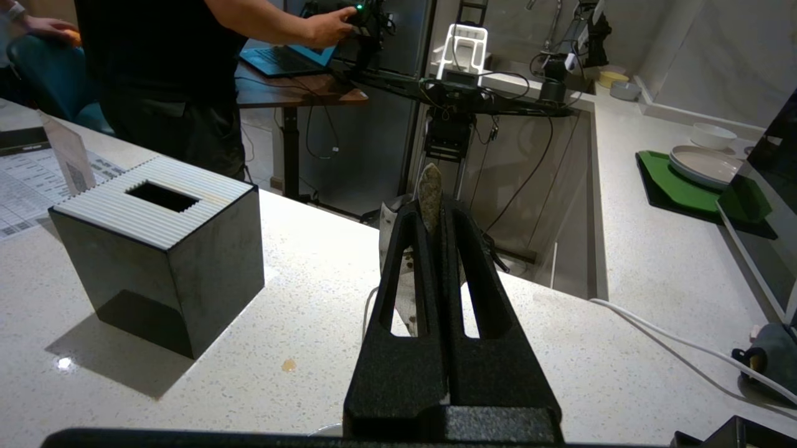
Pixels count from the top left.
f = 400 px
What's the tissue box seen at (159,231)'s width (centimeters)? -> 19.4
I'd like the distance from the camera to the tissue box seen at (159,231). I need it in centimeters. -> 36.4
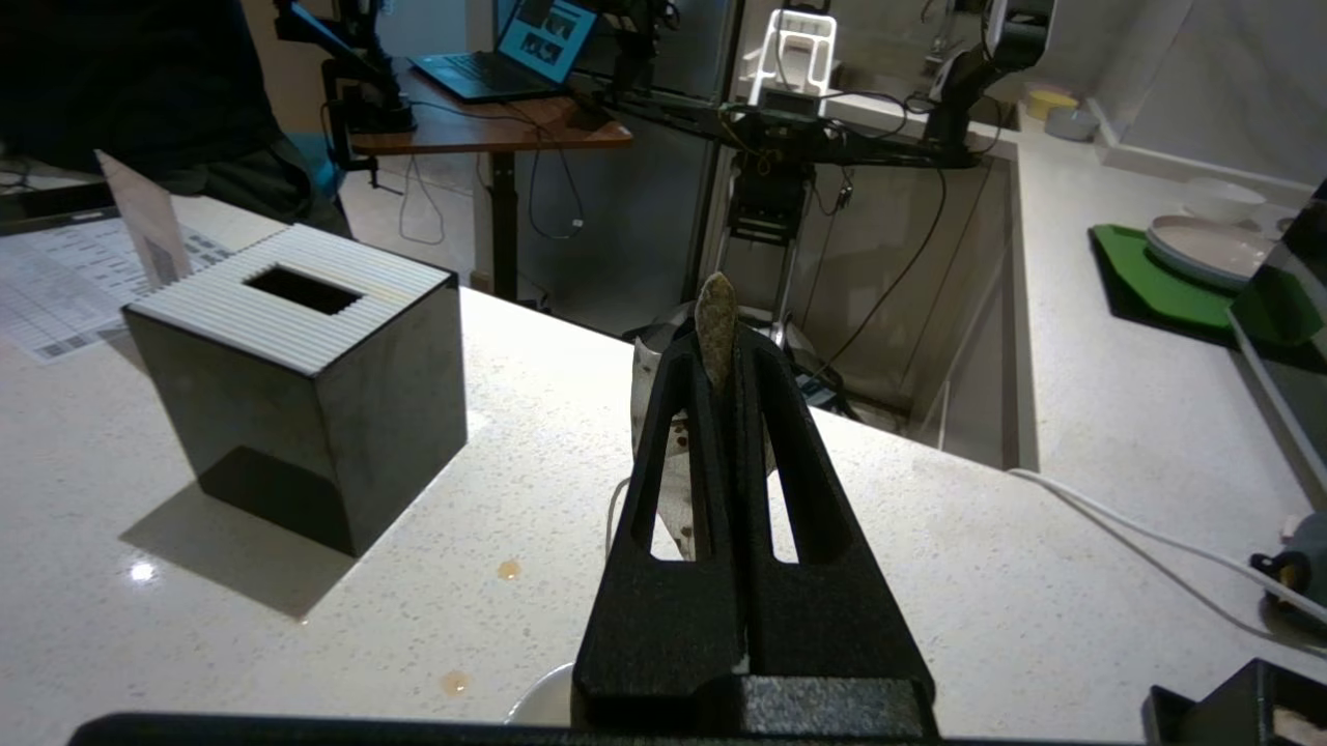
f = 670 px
I'd like the distance from the camera to the tissue box seen at (297,343). I need it in centimeters. -> 37.0
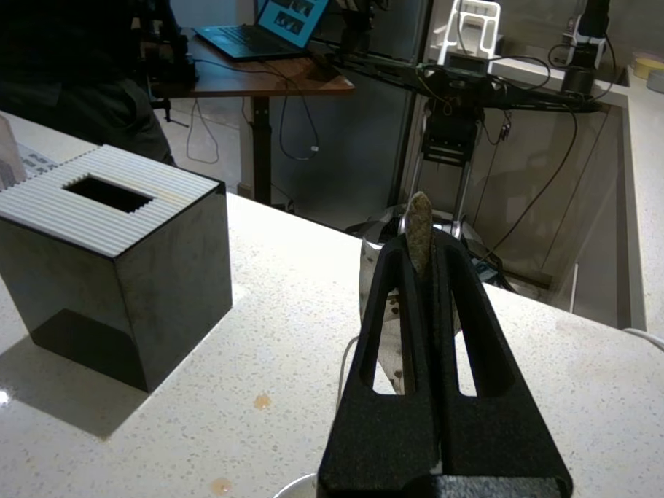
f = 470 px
I'd like the distance from the camera to the tissue box seen at (105,232). I need it in centimeters. -> 34.9
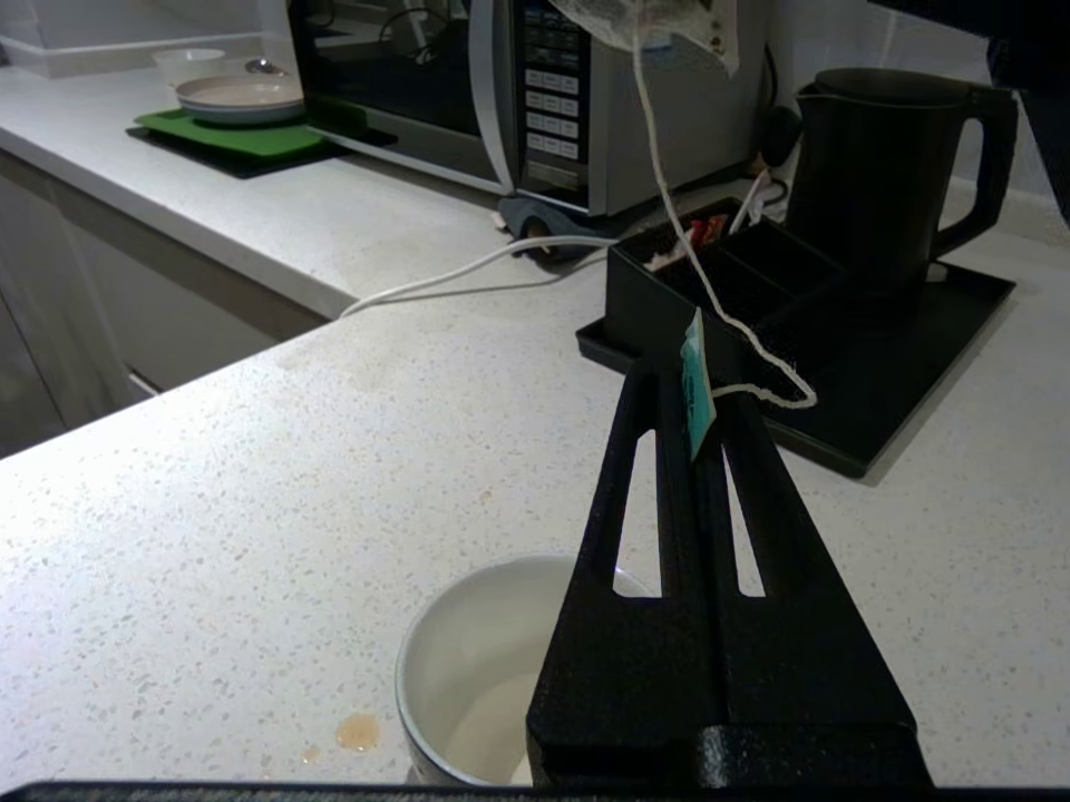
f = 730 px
I'd like the distance from the camera to the black kettle seen at (887,115). I need it in centimeters. -> 52.7
